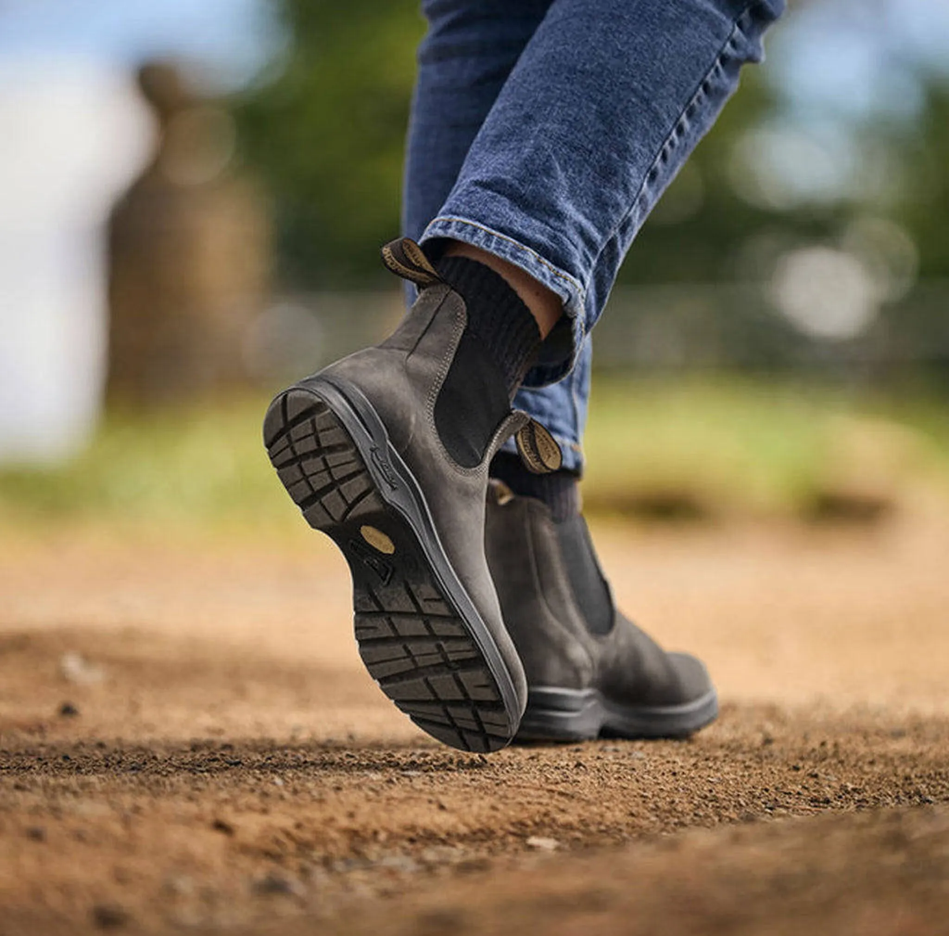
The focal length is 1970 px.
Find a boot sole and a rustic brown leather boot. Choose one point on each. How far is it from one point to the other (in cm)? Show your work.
Boot sole: at (392, 566), depth ≈ 124.3 cm
Rustic brown leather boot: at (416, 510), depth ≈ 123.6 cm
Offset in the image plane ≈ 3.8 cm
Depth offset = 124.3 - 123.6 = 0.7 cm
Straight-line distance = sqrt(offset in the image plane^2 + depth offset^2) = sqrt(3.8^2 + 0.7^2) = 3.9 cm
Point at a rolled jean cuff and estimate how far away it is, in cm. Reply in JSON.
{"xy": [540, 271], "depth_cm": 122.0}
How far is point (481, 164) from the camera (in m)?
1.242
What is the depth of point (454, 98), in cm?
147.4
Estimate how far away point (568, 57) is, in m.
1.266
